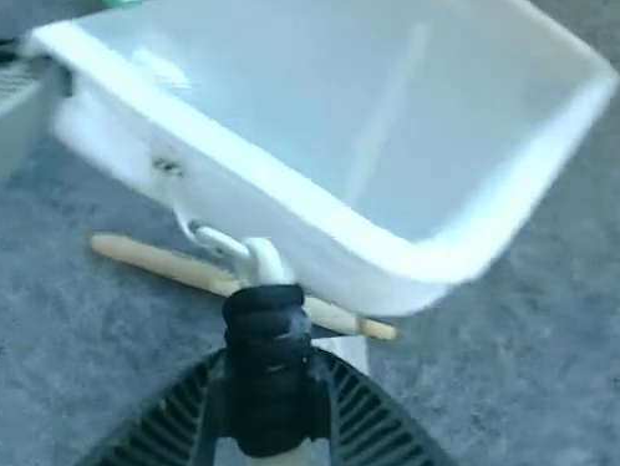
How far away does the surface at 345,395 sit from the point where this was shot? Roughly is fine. 11 centimetres.
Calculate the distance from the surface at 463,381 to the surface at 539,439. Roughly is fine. 3 centimetres.
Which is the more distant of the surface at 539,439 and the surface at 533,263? The surface at 533,263.
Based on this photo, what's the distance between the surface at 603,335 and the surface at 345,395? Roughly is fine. 15 centimetres.
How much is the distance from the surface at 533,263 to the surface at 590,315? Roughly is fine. 3 centimetres.
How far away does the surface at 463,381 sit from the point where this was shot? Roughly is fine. 21 centimetres.
